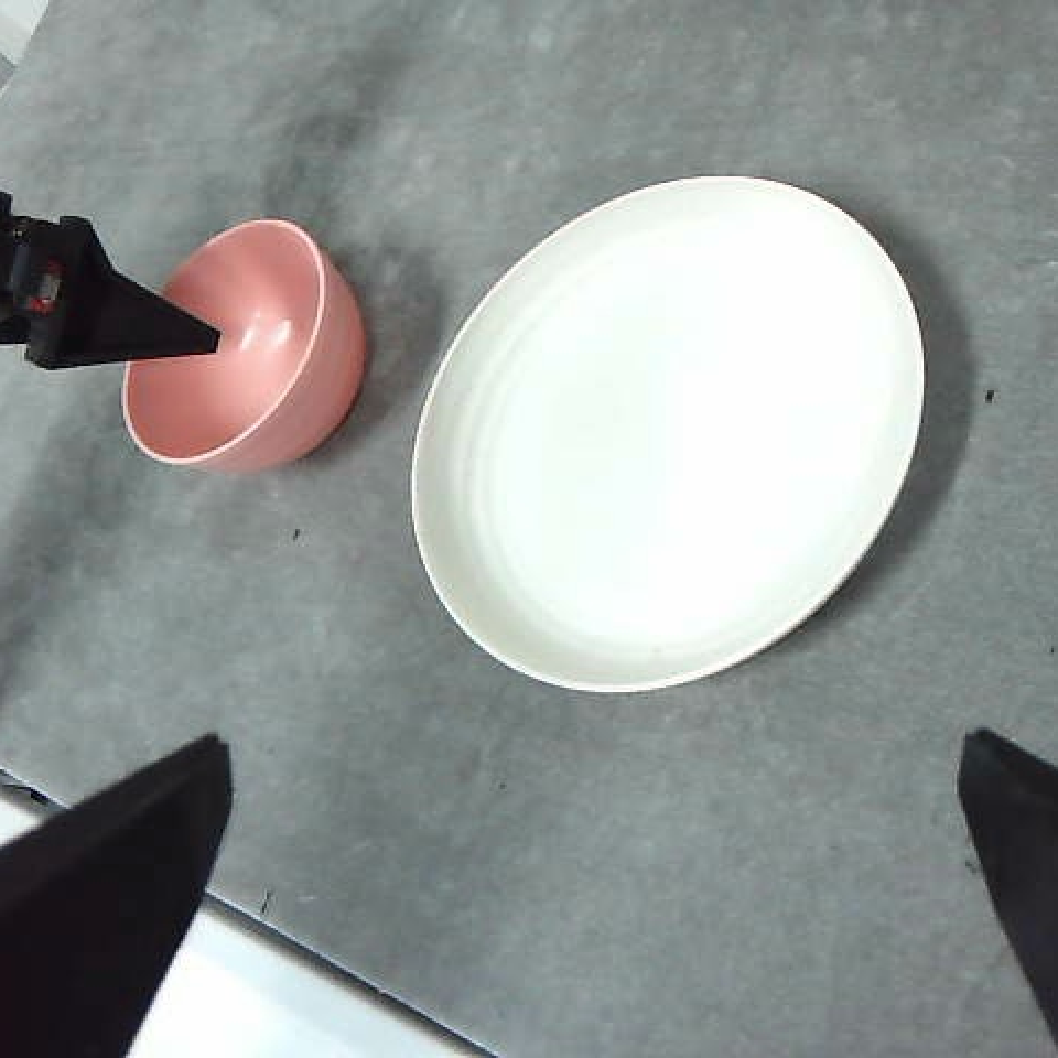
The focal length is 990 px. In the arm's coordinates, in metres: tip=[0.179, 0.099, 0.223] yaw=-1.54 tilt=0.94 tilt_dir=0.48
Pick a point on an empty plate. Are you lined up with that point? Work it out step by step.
Empty plate: at (666, 430)
Where the gripper would land if lowered vertically: (959, 903)
Offset right in the picture ≈ -0.078 m
Offset up in the picture ≈ 0.167 m
Picture right, in the arm's axes = (cos(yaw), sin(yaw)) = (cos(-1.54), sin(-1.54)) = (0.031, -1.000)
Picture up, in the arm's axes = (-sin(yaw), cos(yaw)) = (1.000, 0.031)
Move = offset right × picture right + offset up × picture up = -0.078 × (0.031, -1.000) + 0.167 × (1.000, 0.031) = (0.165, 0.083) m
Target = tip + move = (0.179, 0.099) + (0.165, 0.083) = (0.344, 0.182) m
Length of the move = √(0.165² + 0.083²) = 0.185 m
Lined up (within 0.02 m)? 0.185 ≥ 0.02, so no
